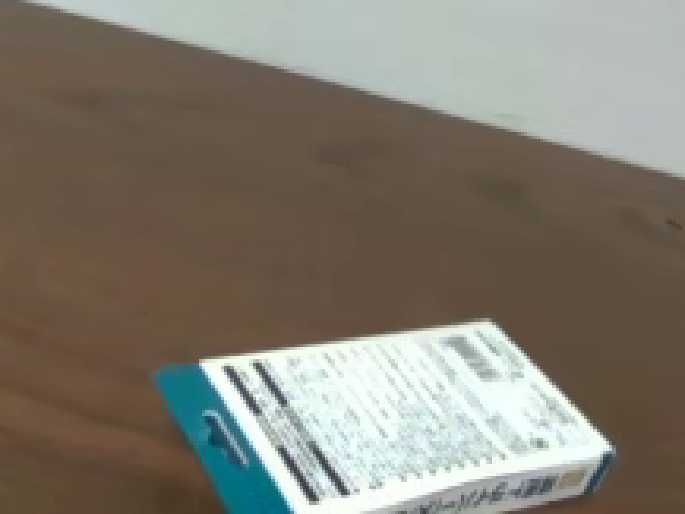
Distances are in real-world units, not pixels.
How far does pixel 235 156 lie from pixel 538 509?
237 millimetres

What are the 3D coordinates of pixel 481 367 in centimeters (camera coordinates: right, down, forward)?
(5.0, 4.1, 38.6)

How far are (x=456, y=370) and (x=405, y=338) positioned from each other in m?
0.023

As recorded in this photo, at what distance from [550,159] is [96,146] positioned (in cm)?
26.7

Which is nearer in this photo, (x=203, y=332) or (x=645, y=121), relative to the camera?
(x=203, y=332)

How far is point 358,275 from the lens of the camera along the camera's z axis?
0.454 metres

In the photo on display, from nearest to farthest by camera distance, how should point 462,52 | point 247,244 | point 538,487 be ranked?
point 538,487, point 247,244, point 462,52

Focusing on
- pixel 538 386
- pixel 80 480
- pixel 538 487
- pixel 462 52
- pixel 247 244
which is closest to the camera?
pixel 80 480

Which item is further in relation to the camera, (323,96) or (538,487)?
(323,96)

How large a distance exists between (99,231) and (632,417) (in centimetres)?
23.1

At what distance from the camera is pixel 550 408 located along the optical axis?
1.236 feet

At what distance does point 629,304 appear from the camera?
49.6cm

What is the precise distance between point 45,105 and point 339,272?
0.175 metres

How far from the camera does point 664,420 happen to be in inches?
16.83

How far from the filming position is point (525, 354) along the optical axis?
39.9 centimetres

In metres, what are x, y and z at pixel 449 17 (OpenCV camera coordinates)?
(0.058, -0.133, 0.580)

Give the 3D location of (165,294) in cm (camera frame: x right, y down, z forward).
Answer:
(-7.1, 1.5, 40.5)

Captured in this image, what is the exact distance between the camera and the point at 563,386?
0.429 metres

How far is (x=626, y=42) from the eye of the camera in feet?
1.919

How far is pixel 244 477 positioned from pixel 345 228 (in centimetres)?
19.9

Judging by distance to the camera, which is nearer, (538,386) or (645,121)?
(538,386)

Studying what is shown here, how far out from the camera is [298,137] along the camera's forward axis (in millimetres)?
547

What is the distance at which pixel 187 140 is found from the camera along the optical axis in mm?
512
